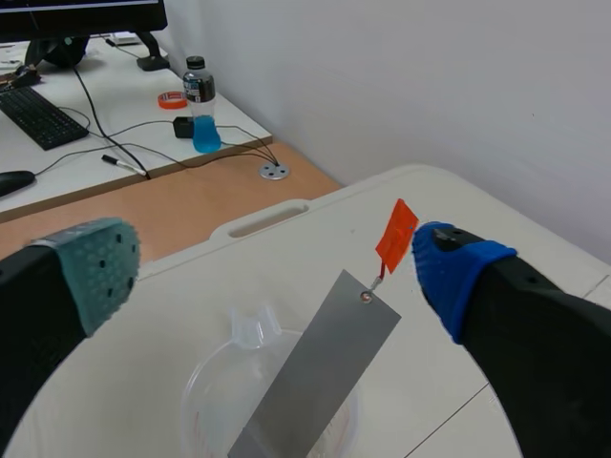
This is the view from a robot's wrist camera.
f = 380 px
depth from camera for the bottle near (199, 106)
In metres, please. Number only.
0.881
Less than 1.8m between the lens and the wooden desk near (144, 204)?
yes
Report the point-to-point distance between point (383, 65) and the wooden desk near (144, 204). In metres, please. Number only.
0.556
